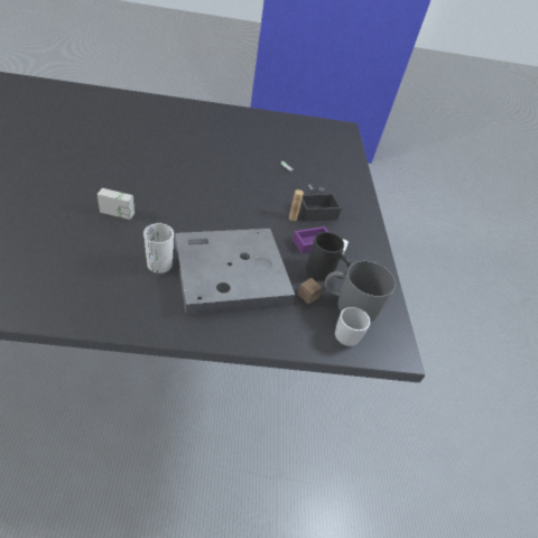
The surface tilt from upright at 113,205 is 0°.
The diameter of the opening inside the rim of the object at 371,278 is 9.3cm.
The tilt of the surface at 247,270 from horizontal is 0°.
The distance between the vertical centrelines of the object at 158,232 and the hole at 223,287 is 15.8cm.
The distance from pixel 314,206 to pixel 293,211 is 9.1cm.
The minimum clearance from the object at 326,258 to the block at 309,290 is 3.2cm.
